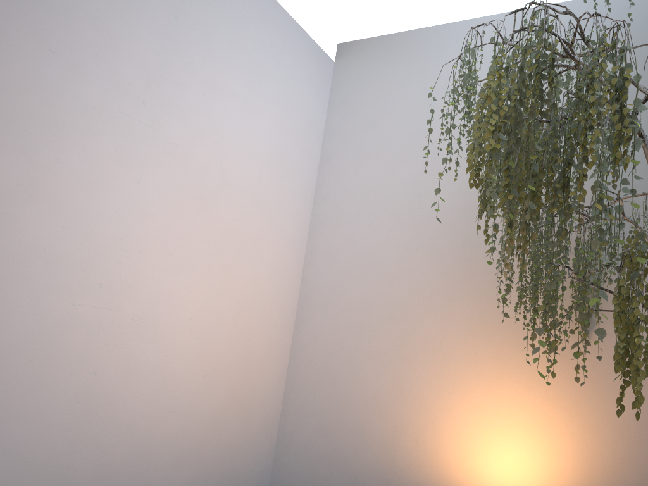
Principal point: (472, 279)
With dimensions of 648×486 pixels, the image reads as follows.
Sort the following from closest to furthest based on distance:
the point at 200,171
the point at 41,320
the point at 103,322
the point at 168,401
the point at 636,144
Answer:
1. the point at 636,144
2. the point at 41,320
3. the point at 103,322
4. the point at 168,401
5. the point at 200,171

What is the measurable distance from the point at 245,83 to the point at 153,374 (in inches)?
67.2

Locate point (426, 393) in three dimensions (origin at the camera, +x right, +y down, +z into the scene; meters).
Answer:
(-0.27, 0.67, 3.12)

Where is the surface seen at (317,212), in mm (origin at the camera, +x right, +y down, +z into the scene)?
(-1092, -462, 3683)

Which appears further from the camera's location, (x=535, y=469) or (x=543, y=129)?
(x=535, y=469)

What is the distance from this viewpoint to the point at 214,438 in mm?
2903

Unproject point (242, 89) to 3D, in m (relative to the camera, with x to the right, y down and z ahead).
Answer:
(-1.36, -1.10, 3.08)

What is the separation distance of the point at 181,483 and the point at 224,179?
1.62 m

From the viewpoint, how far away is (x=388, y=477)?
10.1 ft

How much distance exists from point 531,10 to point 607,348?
2.26 metres

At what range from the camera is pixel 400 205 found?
11.4ft

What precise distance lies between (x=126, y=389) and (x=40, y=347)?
432 millimetres

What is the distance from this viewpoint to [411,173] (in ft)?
11.5

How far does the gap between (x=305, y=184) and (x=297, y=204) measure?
173 millimetres

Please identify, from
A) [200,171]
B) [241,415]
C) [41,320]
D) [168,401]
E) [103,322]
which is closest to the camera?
[41,320]

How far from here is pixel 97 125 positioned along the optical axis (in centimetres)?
229

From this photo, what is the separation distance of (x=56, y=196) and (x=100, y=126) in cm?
37

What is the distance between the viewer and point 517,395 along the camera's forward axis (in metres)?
2.94

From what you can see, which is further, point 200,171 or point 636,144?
point 200,171

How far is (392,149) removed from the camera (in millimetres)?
3599

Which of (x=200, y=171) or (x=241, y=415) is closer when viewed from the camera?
(x=200, y=171)

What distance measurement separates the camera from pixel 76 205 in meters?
2.21

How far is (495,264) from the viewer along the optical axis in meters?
3.16
